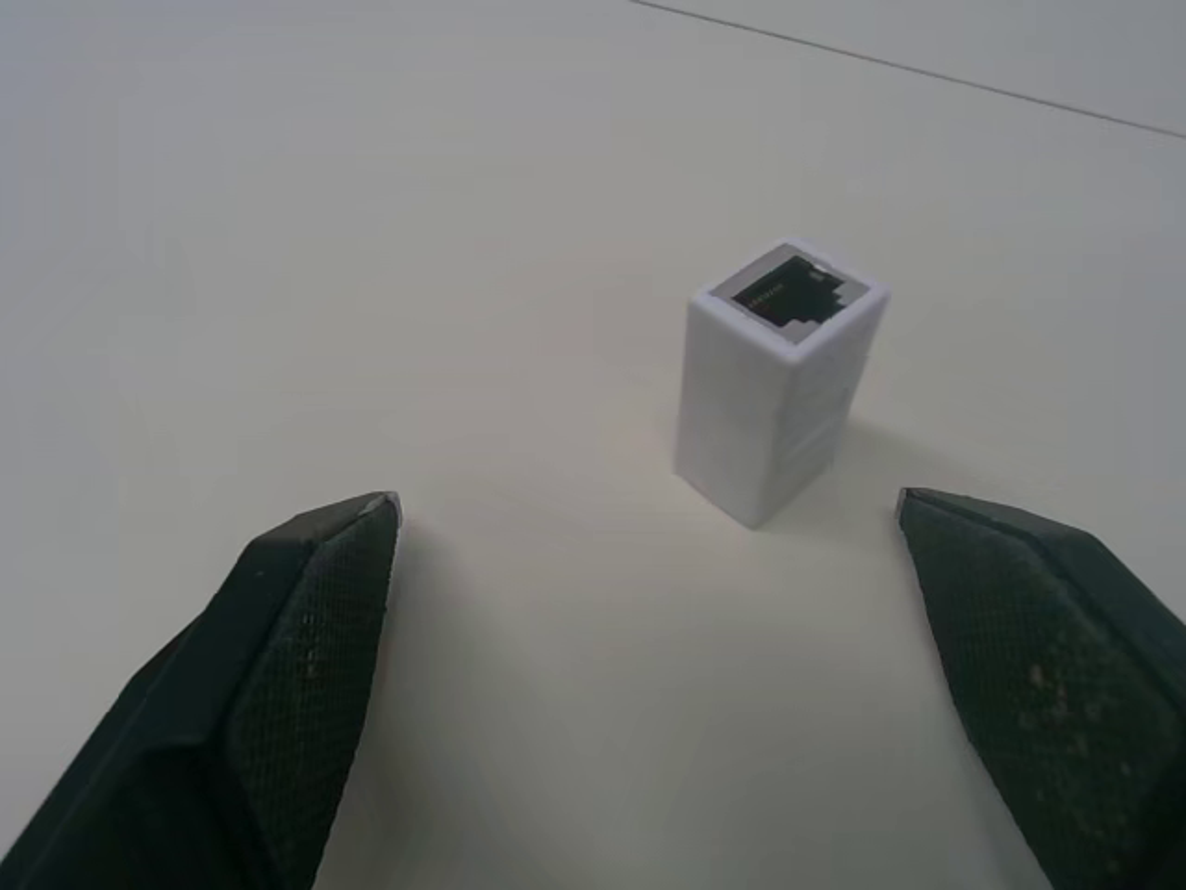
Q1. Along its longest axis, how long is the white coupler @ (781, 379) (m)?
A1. 0.038 m

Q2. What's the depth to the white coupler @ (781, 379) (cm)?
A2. 8.7 cm

